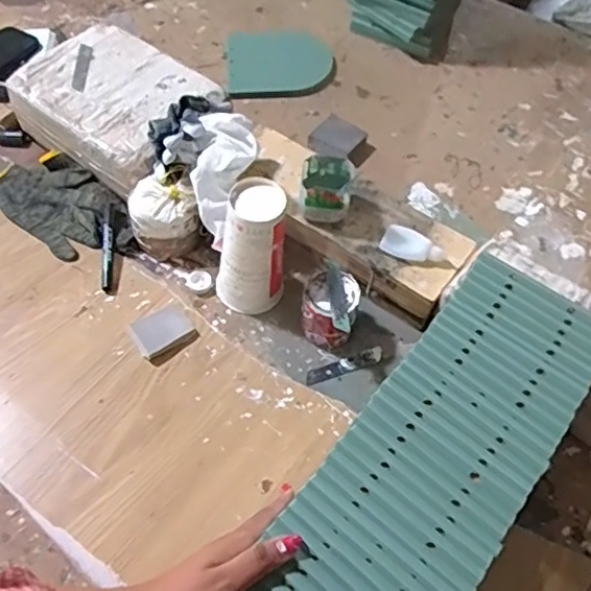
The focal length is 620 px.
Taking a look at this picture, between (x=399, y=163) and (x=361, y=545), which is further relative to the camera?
(x=399, y=163)

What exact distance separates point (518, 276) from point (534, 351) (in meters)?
0.089

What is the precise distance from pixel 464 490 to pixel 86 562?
36.2 centimetres

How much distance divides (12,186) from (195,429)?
0.479 metres

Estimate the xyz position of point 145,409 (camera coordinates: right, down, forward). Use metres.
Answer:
(-0.171, 0.130, 0.691)

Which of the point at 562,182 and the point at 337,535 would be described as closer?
the point at 337,535

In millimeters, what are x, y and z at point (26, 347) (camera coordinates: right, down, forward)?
(-325, 62, 723)

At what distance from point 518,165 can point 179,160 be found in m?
0.517

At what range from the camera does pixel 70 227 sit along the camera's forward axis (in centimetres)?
83.8

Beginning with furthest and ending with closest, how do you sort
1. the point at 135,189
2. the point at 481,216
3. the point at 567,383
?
the point at 481,216 > the point at 135,189 > the point at 567,383

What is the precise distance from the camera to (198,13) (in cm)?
113.8

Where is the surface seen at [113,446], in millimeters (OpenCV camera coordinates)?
(-200, 164, 660)

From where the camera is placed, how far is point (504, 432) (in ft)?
1.801

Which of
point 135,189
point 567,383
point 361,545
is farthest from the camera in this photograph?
point 135,189

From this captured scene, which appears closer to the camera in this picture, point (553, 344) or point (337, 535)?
point (337, 535)

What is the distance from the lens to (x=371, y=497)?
1.660ft

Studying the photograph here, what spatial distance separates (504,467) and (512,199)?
49.7cm

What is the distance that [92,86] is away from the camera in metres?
0.874

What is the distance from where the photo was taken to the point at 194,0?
115.7cm

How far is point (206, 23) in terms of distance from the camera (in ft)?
3.682

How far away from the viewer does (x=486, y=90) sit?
1.049 meters

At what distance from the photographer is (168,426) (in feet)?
2.237

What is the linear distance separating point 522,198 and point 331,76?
1.227 ft
